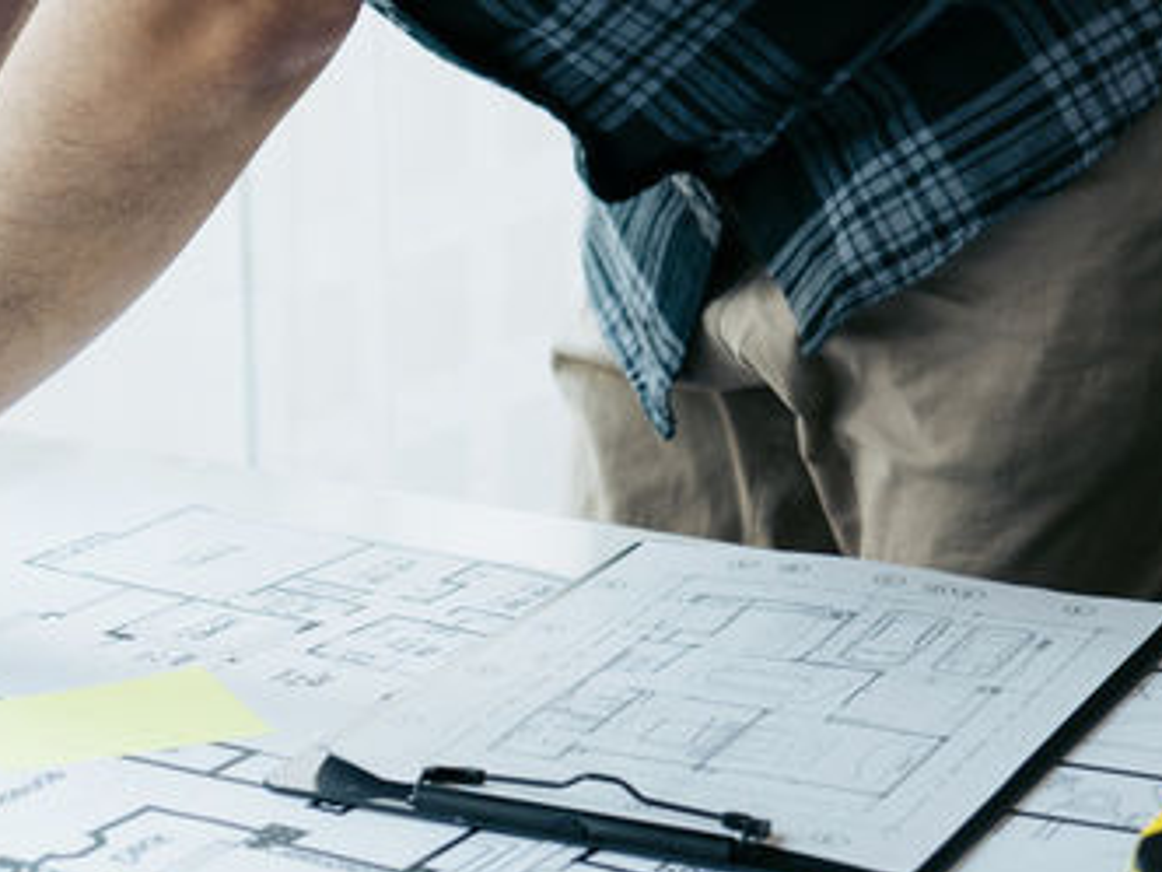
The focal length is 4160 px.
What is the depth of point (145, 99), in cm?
151.9
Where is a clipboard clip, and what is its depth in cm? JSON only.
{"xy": [474, 803], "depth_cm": 139.7}
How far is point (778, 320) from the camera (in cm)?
172.8
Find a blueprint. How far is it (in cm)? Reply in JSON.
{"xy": [771, 698], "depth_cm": 148.2}
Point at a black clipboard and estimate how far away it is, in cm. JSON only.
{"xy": [733, 838], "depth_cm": 135.4}
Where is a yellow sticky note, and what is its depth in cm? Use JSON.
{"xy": [106, 719], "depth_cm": 151.4}
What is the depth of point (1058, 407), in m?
1.720
